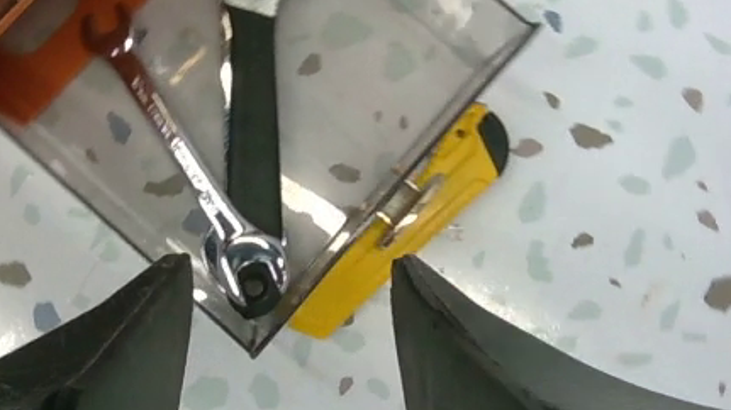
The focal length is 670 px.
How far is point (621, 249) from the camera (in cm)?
29.9
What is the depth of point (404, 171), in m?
0.300
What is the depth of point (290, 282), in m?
0.296
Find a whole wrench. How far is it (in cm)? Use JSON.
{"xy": [245, 260], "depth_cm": 27.9}
